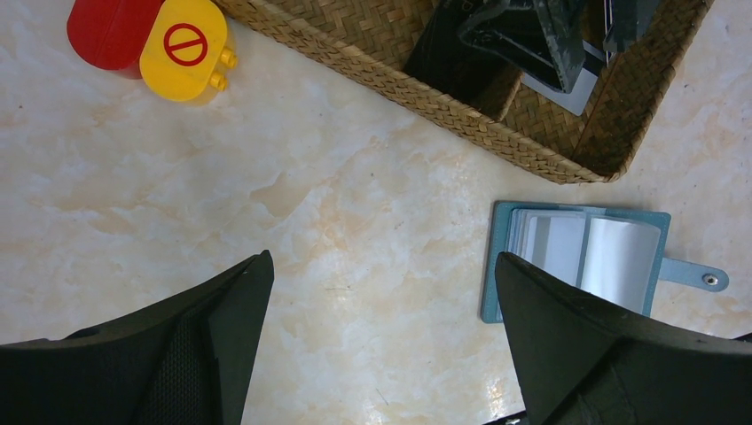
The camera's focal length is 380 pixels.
The distance from the gripper fingertips to the woven tray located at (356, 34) is what?
A) 0.05 m B) 0.39 m C) 0.19 m D) 0.09 m
Answer: C
Is the teal card holder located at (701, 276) sitting left or right of the fingertips?
A) right B) left
Answer: A
